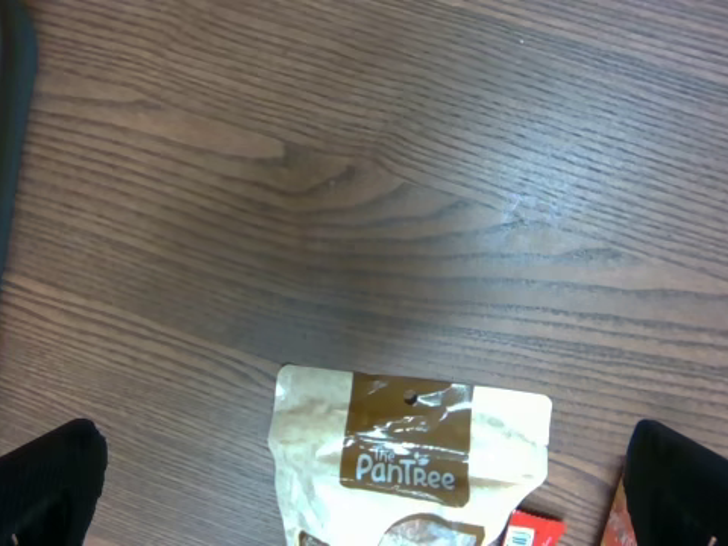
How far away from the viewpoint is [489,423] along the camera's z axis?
27.7 cm

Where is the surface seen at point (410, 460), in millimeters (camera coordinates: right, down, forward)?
(25, 103, 270)

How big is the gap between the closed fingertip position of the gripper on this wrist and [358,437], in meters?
0.187

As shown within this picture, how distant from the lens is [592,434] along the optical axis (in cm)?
28.1

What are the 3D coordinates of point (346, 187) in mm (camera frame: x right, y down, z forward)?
(-10, -47, 268)

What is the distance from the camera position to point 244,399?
0.296 metres

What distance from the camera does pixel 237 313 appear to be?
0.287 meters

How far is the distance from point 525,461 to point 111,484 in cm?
26.0

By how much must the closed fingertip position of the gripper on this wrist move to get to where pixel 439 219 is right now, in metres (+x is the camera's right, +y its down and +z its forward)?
(0.043, -0.063, 0.172)

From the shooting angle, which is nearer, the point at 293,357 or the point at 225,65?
the point at 225,65

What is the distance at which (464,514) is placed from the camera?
10.87 inches

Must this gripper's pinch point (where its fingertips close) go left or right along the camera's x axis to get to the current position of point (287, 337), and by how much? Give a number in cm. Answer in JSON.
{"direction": "left", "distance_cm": 4.2}

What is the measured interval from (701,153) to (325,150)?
0.633 feet

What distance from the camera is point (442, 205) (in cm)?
26.6

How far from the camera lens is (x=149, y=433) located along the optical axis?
0.306 m

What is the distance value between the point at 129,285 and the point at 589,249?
0.857ft

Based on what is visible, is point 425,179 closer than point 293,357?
Yes

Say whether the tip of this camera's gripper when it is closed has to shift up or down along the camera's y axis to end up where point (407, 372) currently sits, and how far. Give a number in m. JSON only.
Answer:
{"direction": "down", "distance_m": 0.023}

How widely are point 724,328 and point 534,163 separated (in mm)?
136

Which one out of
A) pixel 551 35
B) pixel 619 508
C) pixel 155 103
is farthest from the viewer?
pixel 155 103

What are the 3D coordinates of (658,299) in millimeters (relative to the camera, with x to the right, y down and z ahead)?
(158, 14, 265)

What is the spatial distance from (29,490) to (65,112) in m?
0.263

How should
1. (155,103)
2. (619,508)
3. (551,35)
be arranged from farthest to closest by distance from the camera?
1. (155,103)
2. (551,35)
3. (619,508)

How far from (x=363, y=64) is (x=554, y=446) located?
0.781 ft

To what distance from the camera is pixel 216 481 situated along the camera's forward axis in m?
0.308

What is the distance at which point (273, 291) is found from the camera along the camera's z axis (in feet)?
0.926

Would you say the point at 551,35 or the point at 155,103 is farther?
the point at 155,103
